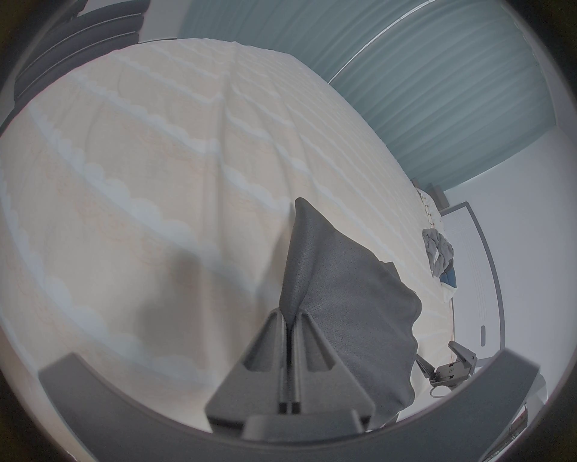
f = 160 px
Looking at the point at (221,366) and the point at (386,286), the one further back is the point at (386,286).
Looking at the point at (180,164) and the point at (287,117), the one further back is the point at (287,117).
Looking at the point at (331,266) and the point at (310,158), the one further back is the point at (310,158).
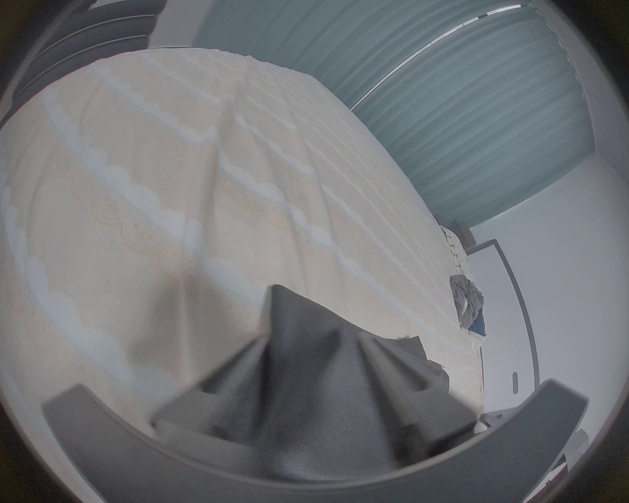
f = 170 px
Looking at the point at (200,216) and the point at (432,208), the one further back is the point at (432,208).
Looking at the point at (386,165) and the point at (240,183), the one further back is the point at (386,165).
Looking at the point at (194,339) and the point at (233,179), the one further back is the point at (233,179).
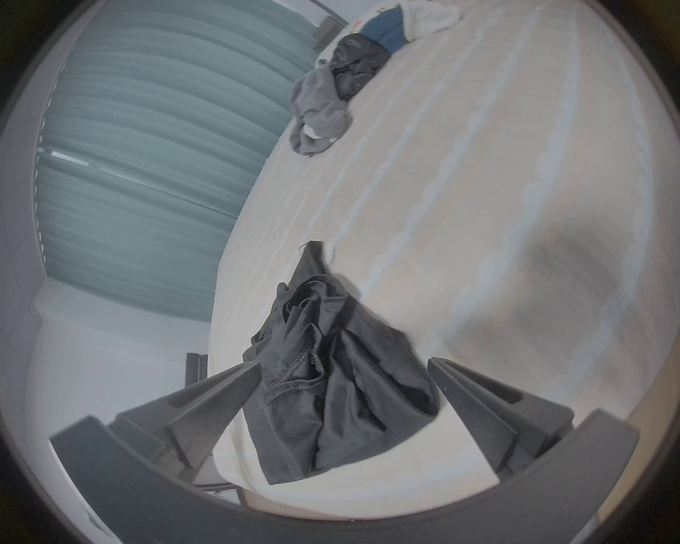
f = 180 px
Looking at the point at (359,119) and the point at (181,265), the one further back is the point at (181,265).
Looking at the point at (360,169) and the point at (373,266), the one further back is the point at (360,169).
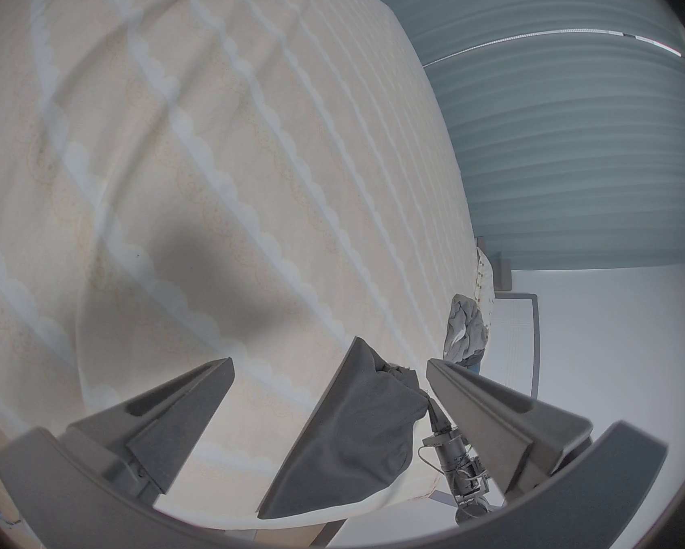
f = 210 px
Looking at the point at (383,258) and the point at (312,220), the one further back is the point at (383,258).
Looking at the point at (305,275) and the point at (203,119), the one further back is the point at (305,275).
